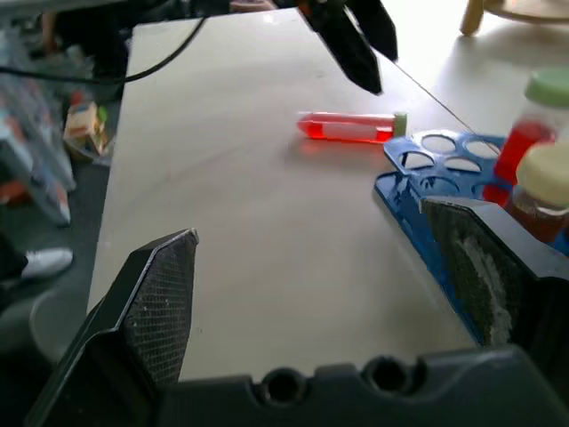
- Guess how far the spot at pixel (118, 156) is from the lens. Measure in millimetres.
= 356
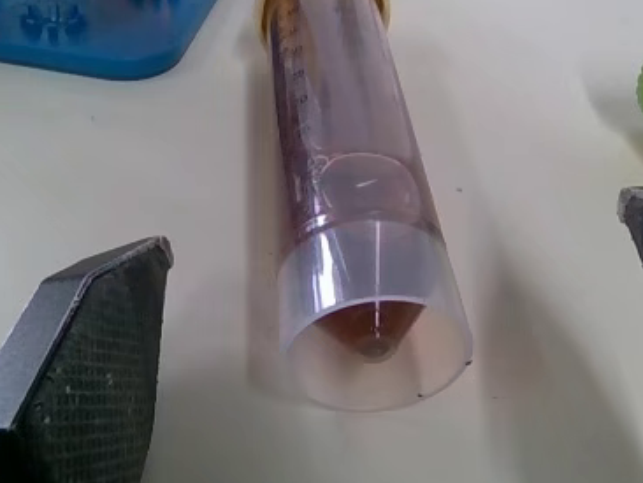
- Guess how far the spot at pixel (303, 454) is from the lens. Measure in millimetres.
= 105
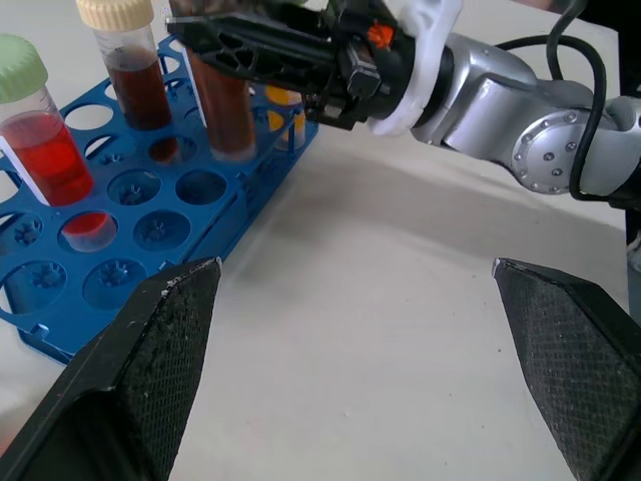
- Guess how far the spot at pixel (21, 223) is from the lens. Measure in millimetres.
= 215
